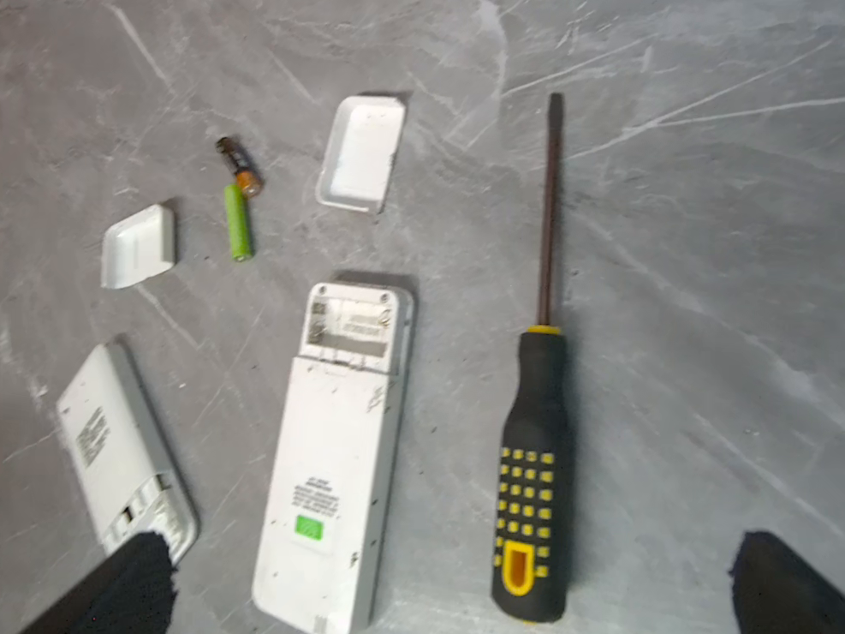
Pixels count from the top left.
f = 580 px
If my eyes are on the longer remote at pixel 336,455 and I'm where the camera is, should I glance left or right to spot the shorter remote at pixel 118,438? Answer: left
If air were blown at the black battery at pixel 235,161 from the photo's middle outward, which way would the black battery at pixel 235,161 be pushed, left or right? Answer: left
From the camera's view, which way, left or right, would the gripper need to slide to meet the longer remote at pixel 336,455? Answer: left
Cropping in from just one edge, from which edge, bottom or top, would the black battery at pixel 235,161 survive longer than the longer remote at pixel 336,455? Answer: bottom
If you traced a finger across the picture starting from its right side, would it hit the shorter remote at pixel 118,438 after the black-and-yellow-handled screwdriver at pixel 535,446? Answer: yes
Cutting a taut straight cable from the camera to each object, which object, the black battery at pixel 235,161 or the black-and-yellow-handled screwdriver at pixel 535,446, gets the longer cable? Answer: the black battery
